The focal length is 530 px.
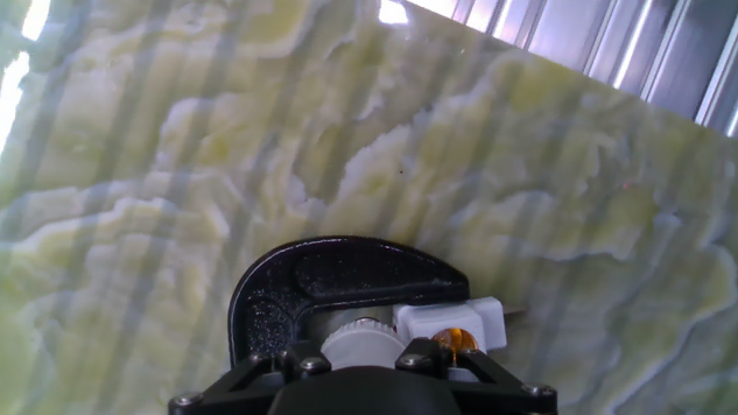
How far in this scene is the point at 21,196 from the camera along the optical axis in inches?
11.65

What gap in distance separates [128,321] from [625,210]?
0.301 meters

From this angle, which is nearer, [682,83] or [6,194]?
[6,194]

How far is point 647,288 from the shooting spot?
12.80 inches

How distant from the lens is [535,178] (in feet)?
1.028

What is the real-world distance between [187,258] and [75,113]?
10.0 centimetres

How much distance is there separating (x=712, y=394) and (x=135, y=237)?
36.8 cm

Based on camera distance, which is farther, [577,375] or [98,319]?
[577,375]

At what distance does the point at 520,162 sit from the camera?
0.312m

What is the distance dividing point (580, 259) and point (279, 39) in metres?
0.220

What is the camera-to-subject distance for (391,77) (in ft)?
0.990

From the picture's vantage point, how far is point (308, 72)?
29.8 centimetres

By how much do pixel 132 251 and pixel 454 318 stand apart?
18.4cm

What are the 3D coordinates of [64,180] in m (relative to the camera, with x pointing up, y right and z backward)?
(0.015, -0.170, -0.296)

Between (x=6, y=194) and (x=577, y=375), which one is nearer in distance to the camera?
(x=6, y=194)

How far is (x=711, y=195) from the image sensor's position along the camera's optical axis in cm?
32.2

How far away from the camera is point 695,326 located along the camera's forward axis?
33.0cm

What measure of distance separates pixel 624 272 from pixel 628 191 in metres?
0.049

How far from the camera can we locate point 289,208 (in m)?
0.306

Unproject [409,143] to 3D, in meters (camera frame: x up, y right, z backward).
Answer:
(0.037, 0.024, -0.306)

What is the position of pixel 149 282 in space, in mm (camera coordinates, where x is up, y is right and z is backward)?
(-43, -126, -305)
